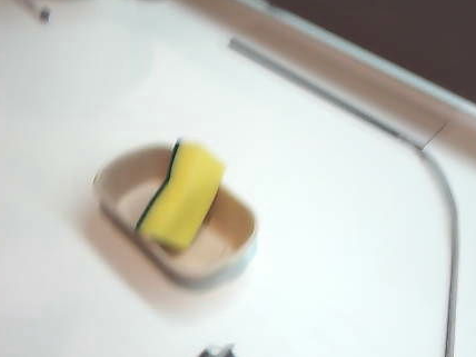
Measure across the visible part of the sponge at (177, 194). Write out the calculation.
True span ≈ 5.9 cm
Opposite edges: (159, 185), (209, 210)
Span in the image = √((209 - 159)² + (210 - 185)²) = 56 px
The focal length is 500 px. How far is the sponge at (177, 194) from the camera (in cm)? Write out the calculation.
Distance from the camera = focal length × true span / span in the image = 500 × 5.9 / 56 = 52.7 cm
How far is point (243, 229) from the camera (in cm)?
54.4
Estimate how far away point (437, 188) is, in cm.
64.9
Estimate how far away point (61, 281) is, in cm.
51.6
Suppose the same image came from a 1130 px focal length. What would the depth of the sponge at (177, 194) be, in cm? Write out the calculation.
Distance from the camera = focal length × true span / span in the image = 1130 × 5.9 / 56 = 119.1 cm
